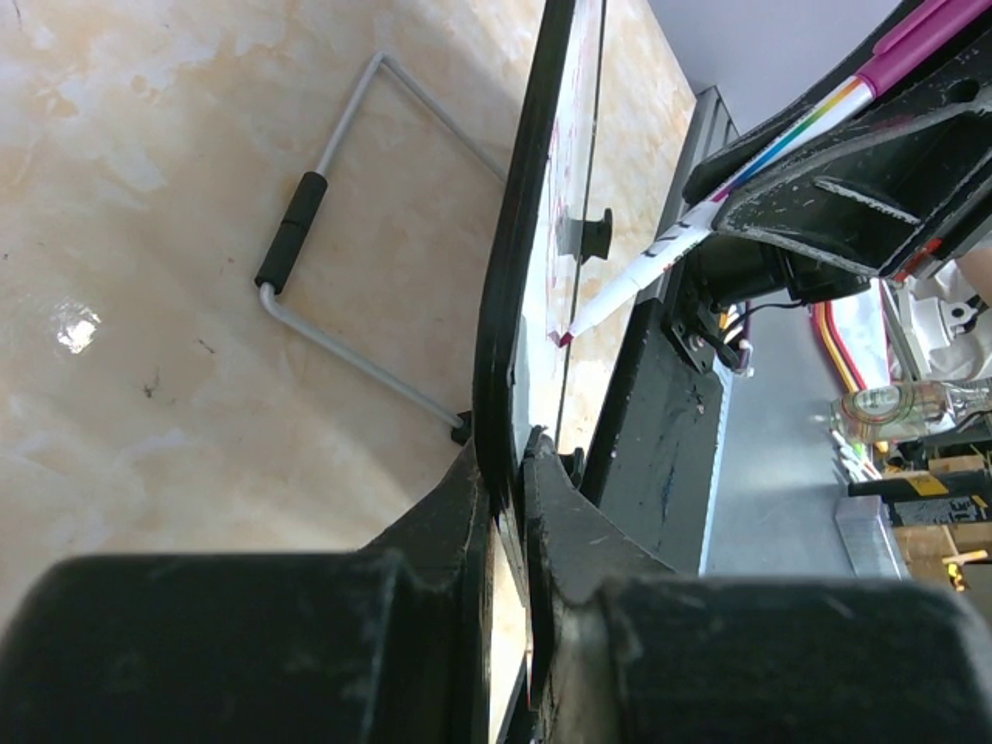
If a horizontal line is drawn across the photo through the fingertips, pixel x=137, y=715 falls below it.
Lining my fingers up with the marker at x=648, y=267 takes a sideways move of 4.7 centimeters to the right.
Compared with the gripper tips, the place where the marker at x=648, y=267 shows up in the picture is higher.
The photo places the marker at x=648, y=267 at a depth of 20.3 centimeters.
